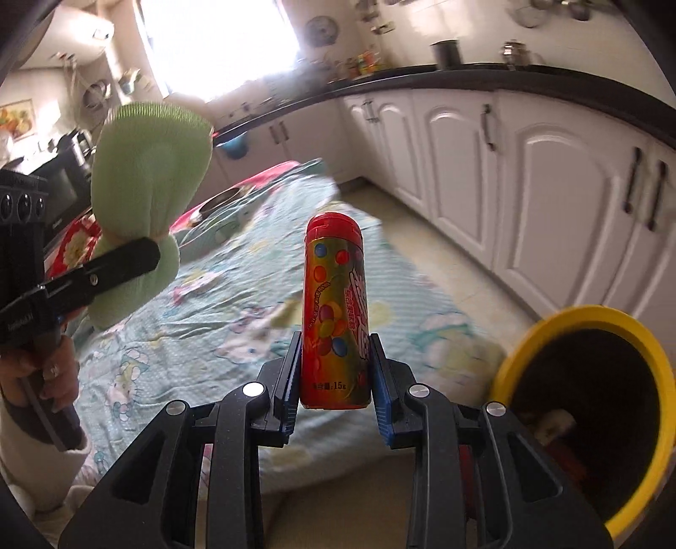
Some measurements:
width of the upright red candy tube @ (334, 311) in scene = 2.7 centimetres.
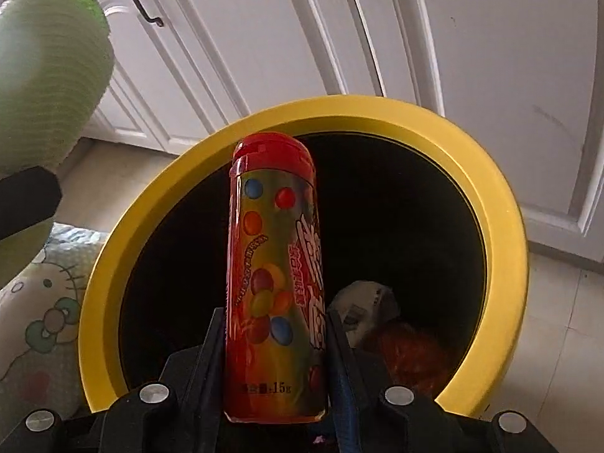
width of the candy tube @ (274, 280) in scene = 2.7 centimetres.
